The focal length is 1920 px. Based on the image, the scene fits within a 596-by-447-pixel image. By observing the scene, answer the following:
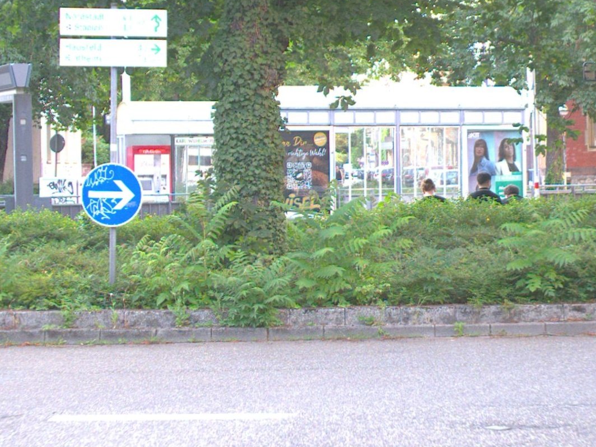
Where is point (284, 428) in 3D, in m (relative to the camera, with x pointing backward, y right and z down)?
(-11.15, -0.08, 1.18)

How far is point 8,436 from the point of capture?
1090cm

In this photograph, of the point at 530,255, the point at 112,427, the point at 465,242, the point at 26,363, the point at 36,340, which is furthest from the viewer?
the point at 465,242

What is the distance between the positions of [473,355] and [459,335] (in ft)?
6.51

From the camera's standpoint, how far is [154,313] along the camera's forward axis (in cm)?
1788

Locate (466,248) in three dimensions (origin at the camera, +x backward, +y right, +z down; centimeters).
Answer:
(-2043, 180, 26)

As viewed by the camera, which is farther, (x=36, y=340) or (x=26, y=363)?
(x=36, y=340)

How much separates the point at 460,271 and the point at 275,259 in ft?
7.31

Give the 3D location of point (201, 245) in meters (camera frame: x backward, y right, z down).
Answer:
(-21.37, -1.07, 0.24)

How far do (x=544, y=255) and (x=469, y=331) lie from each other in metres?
1.27

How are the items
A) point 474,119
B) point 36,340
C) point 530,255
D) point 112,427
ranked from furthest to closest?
point 474,119, point 530,255, point 36,340, point 112,427

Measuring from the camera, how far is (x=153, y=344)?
57.0ft

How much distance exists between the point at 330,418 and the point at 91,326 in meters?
6.68

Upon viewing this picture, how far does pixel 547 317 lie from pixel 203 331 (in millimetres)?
3167

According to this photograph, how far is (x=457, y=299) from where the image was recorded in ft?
58.4

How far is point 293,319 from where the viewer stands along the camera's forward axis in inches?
690

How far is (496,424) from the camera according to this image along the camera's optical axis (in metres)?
11.2

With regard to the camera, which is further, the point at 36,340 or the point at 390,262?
the point at 390,262

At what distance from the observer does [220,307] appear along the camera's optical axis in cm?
1783

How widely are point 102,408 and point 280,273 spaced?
5.46 meters

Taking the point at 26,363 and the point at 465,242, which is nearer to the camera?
the point at 26,363

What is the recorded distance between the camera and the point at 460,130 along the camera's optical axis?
35.4m

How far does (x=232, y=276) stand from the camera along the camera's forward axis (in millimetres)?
17742
